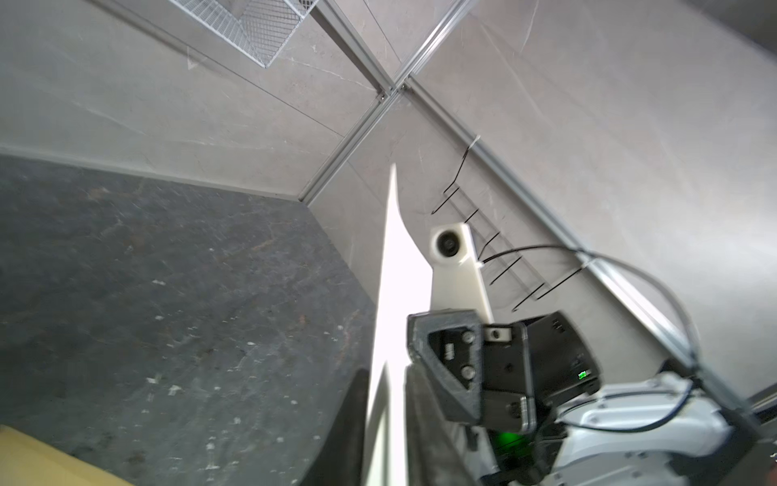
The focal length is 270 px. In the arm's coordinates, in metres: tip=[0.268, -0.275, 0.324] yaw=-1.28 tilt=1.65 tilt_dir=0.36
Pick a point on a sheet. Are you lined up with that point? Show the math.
Sheet: at (385, 379)
Where the gripper would land if lowered straight down: (385, 387)
Gap right in the image: about -0.004 m
Gap up in the image: about -0.003 m
Image right, in the arm's axes = (cos(yaw), sin(yaw)) = (cos(-1.28), sin(-1.28)) = (0.287, -0.958)
Image up, in the arm's axes = (-sin(yaw), cos(yaw)) = (0.958, 0.287)
Move = gap right * image right + gap up * image up = -0.004 * (0.287, -0.958) + (-0.003) * (0.958, 0.287) = (-0.004, 0.003) m
Goal = tip + move = (0.268, -0.275) + (-0.004, 0.003) = (0.264, -0.272) m
Distance to move = sqrt((-0.004)^2 + 0.003^2) = 0.005 m
Lined up (within 0.02 m)? 0.005 < 0.02, so yes
